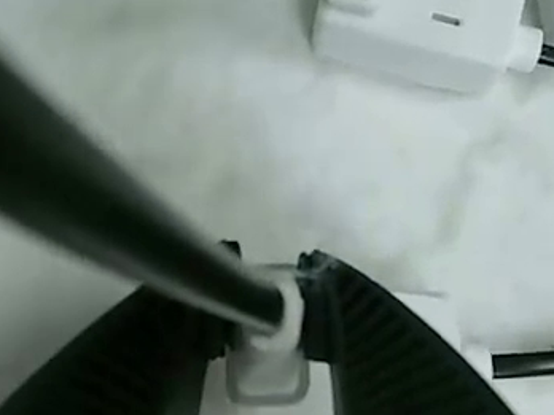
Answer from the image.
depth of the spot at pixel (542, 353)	16 cm.
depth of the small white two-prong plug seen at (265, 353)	12 cm.
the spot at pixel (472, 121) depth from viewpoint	18 cm.
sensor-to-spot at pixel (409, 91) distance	19 cm.
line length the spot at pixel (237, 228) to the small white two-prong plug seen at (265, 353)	5 cm.
